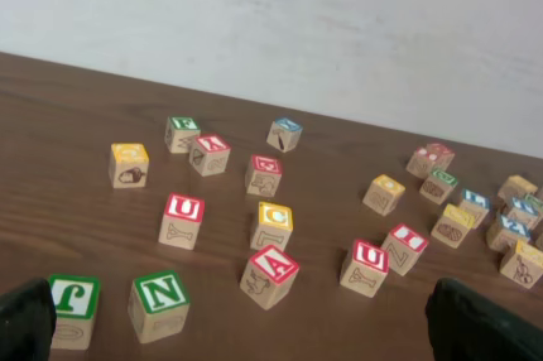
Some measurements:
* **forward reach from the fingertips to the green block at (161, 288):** 0.126 m
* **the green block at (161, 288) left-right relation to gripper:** left
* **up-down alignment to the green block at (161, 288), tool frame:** down by 0.117 m
